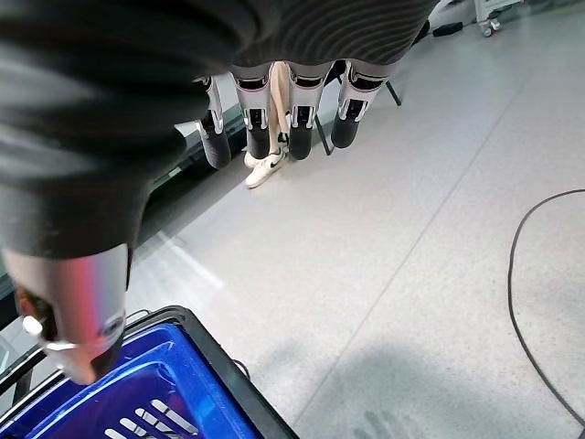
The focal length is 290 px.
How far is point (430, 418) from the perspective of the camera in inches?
17.38

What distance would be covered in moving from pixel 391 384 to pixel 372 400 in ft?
0.14

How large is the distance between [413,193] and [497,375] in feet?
1.83

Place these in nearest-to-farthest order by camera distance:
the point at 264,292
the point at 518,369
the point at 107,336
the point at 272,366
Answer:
the point at 107,336
the point at 518,369
the point at 272,366
the point at 264,292

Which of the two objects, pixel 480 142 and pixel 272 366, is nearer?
pixel 272 366

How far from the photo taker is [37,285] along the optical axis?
0.06m

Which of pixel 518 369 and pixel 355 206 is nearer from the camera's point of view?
pixel 518 369

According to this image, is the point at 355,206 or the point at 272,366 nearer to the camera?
the point at 272,366

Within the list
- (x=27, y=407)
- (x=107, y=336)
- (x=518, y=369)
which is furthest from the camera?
(x=518, y=369)

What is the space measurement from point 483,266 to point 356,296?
0.862 feet

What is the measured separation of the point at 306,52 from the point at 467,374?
555mm

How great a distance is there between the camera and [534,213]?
63.2cm

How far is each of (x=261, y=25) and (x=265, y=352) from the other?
27.65 inches

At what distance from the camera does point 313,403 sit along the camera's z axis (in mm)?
540

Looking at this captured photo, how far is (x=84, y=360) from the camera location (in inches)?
2.79

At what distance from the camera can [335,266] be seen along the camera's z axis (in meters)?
0.79

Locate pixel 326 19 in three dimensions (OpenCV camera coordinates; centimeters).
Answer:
(1.0, -4.8, 6.5)

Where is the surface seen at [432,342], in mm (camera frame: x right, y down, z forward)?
(273, 194, 522)

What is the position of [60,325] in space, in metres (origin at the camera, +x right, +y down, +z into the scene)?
(-0.047, 0.019, 0.062)

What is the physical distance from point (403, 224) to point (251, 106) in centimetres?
74.7

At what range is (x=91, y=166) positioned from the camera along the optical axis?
0.05 meters

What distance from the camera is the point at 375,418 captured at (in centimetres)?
47.6

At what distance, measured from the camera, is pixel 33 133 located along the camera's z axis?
0.04m
